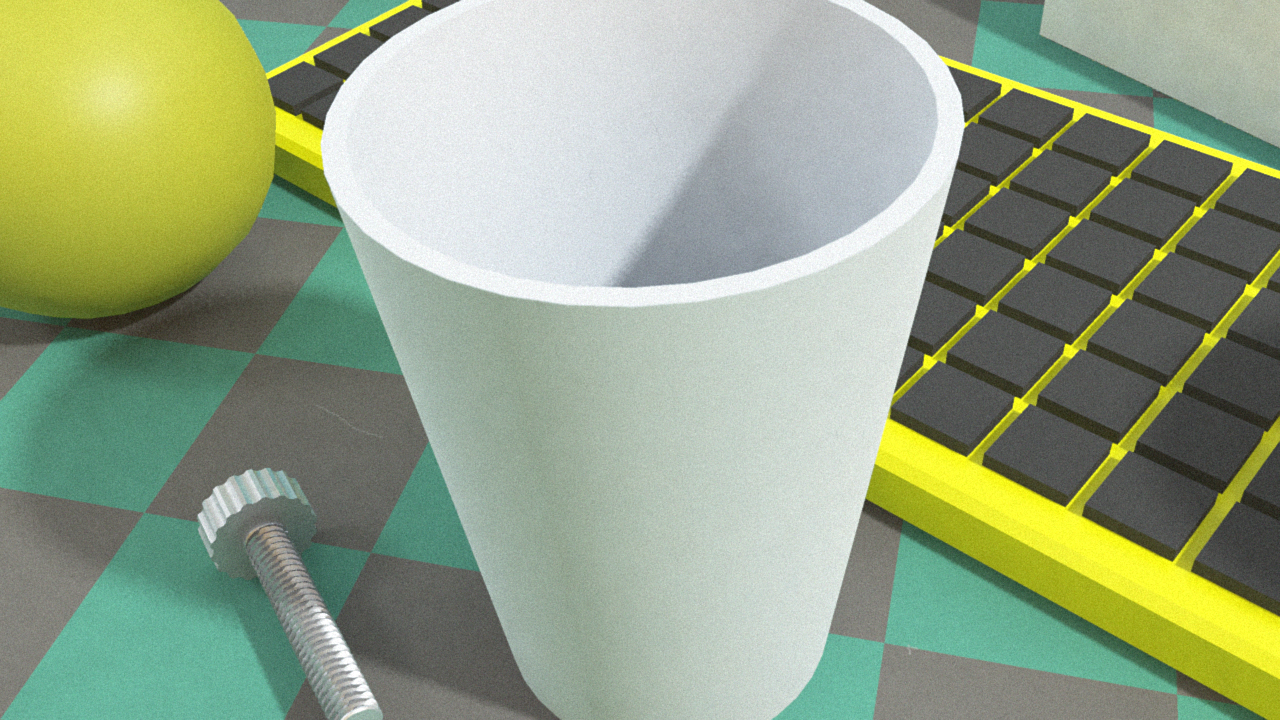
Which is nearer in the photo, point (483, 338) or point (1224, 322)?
point (483, 338)

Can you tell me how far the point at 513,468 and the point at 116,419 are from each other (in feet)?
0.475

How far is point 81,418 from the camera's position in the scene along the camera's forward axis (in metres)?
0.279

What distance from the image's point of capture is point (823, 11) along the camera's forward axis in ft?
0.614

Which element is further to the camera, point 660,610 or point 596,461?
point 660,610

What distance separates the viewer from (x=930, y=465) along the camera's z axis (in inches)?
9.38

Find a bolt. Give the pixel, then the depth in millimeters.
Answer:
[268, 548], 233 millimeters

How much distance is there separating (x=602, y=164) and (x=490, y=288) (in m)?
0.074

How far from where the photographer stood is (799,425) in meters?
0.160

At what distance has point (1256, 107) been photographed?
1.082 feet

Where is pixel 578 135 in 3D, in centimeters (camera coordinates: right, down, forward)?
(-0.9, -3.4, 20.8)

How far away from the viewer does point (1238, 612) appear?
212mm

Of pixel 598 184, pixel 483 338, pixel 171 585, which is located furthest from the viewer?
pixel 171 585

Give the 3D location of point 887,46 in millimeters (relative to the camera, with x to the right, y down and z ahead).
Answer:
(33, -41, 179)

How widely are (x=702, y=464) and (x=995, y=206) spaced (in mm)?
154

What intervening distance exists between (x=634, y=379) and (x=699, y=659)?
0.204 feet

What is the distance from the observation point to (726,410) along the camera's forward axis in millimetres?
153

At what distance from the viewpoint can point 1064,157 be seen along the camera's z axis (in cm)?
30.2
